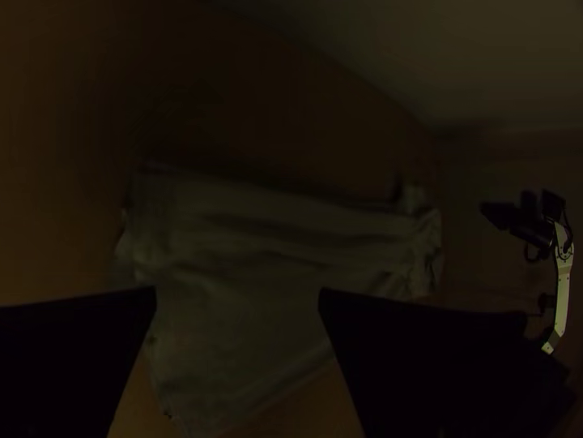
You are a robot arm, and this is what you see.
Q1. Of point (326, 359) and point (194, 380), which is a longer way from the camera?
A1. It would be point (326, 359).

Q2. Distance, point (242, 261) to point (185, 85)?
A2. Close to 157 millimetres.

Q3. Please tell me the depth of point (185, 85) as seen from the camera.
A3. About 202 millimetres from the camera.

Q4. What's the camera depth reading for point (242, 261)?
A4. 233 millimetres, roughly.

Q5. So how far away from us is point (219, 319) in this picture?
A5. Close to 213 millimetres.

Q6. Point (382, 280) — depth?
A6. It's roughly 435 millimetres from the lens.

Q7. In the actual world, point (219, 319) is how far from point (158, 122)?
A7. Close to 164 millimetres.

